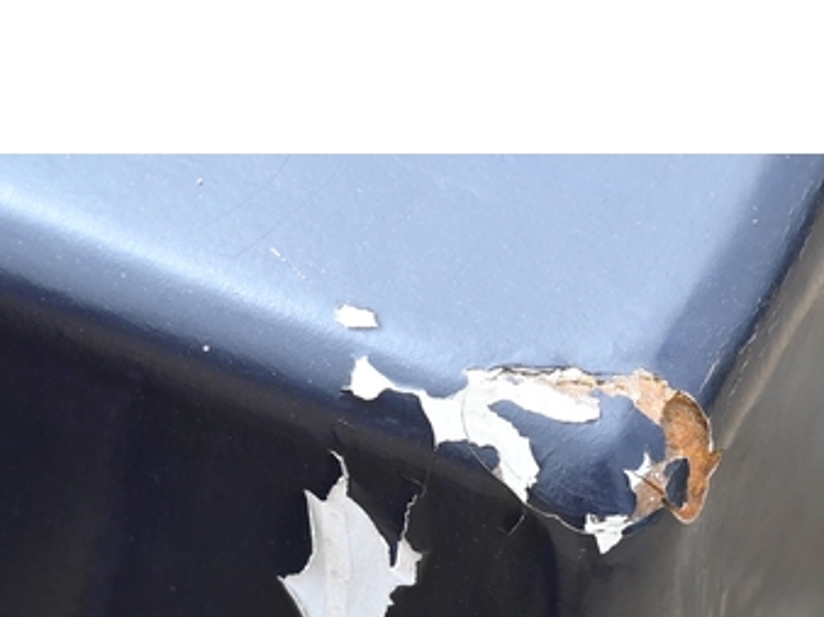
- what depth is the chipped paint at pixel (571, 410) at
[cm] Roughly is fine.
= 57
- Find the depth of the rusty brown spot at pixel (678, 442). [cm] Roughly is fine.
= 58
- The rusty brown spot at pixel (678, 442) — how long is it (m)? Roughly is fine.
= 0.04
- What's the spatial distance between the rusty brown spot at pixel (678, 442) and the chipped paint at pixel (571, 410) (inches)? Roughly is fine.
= 1
